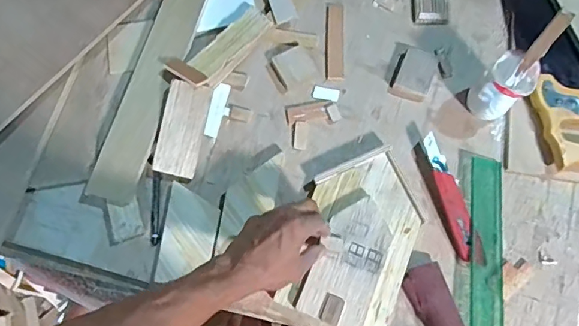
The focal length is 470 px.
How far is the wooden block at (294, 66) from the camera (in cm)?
67.0
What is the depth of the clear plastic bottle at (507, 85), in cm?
61.6
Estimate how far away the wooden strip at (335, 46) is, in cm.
70.2
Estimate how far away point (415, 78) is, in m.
0.66
